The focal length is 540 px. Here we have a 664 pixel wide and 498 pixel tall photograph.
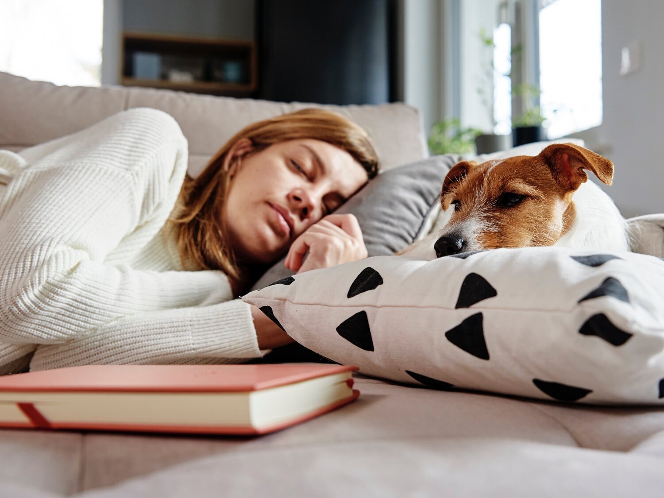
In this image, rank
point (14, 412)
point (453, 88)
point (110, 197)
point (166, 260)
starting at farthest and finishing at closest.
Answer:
point (453, 88) → point (166, 260) → point (110, 197) → point (14, 412)

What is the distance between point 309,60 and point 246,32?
1120mm

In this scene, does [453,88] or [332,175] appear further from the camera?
[453,88]

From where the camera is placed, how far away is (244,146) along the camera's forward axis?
1.48m

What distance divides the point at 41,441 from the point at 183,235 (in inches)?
35.7

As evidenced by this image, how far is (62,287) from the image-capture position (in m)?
0.88

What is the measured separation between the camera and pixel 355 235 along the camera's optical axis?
114 cm

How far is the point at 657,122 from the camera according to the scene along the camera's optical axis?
1714 mm

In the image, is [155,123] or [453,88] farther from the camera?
[453,88]

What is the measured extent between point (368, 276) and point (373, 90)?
11.2 feet

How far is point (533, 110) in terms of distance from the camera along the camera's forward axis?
245 centimetres

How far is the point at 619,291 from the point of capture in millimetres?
460

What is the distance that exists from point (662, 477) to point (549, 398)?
0.18 meters

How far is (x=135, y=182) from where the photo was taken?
42.6 inches

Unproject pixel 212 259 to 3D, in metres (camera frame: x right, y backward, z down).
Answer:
(-0.29, -1.30, 0.03)

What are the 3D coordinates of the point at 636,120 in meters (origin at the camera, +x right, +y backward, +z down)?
(1.02, -1.82, -0.43)

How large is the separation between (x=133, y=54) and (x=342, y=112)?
10.9 feet

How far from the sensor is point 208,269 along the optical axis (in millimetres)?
1315

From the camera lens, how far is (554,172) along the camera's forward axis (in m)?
0.89

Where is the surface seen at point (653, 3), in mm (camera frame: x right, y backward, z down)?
(1024, -1729, -782)

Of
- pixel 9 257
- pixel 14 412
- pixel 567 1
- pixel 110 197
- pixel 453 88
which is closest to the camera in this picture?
pixel 14 412

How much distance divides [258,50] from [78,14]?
59.4 inches

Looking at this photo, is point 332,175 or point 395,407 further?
point 332,175
